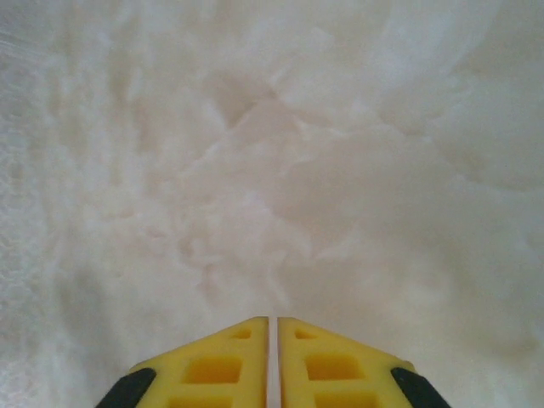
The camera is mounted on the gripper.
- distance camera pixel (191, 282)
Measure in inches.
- approximately 7.4 inches
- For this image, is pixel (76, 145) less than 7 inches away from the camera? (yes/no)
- no
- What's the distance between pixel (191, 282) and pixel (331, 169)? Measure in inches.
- approximately 4.2 inches
